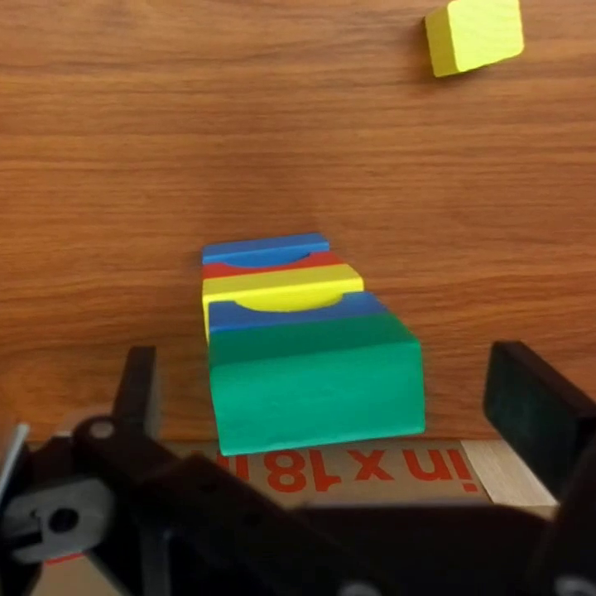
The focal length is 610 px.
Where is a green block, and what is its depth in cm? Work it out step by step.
Position in the image: (316, 382)
Edge pixels: (212, 394), (421, 371)
Span in pixels = √((421 - 212)² + (394 - 371)²) = 210 px
True span ≈ 6.0 cm
Distance = focal length × true span / span in pixels = 610 × 6.0 / 210 = 17.4 cm
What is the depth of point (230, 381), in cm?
17.6
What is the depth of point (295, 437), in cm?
17.9
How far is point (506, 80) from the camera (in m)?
0.291
